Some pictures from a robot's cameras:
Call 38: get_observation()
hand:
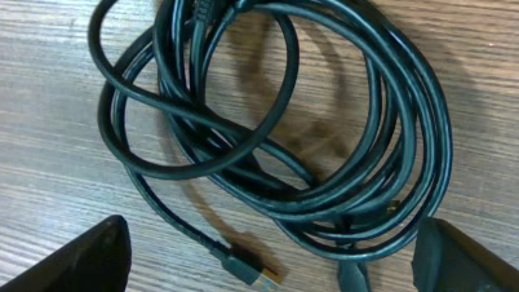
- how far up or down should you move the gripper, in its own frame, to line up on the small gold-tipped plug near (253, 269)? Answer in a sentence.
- Moving 10.6 centimetres down aligns it.
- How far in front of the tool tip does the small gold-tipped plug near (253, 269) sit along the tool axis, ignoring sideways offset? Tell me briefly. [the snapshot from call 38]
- 8.6 centimetres ahead.
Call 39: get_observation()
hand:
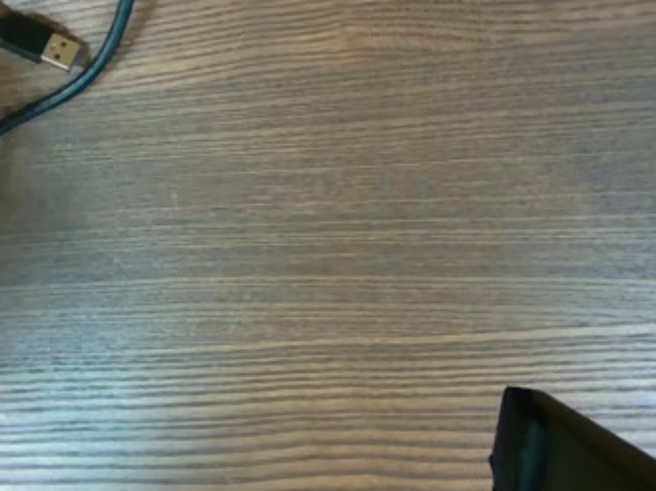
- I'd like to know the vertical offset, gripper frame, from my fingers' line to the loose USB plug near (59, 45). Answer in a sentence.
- Go 1.2 centimetres up.
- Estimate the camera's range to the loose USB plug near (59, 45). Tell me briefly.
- 26.5 centimetres from the camera.
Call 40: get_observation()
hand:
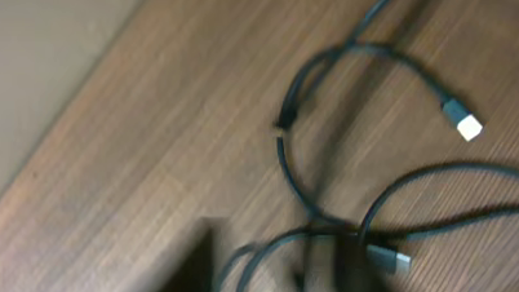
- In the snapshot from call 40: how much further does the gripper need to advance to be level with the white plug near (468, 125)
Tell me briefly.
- About 19.5 centimetres, forward only.
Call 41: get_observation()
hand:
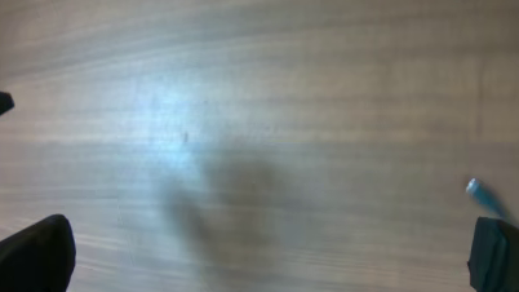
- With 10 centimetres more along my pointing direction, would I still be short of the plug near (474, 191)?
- yes
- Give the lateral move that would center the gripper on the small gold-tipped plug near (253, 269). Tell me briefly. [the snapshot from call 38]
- About 1.3 centimetres left, I think.
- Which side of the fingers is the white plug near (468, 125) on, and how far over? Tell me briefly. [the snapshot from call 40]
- Estimate: 13.8 centimetres right.
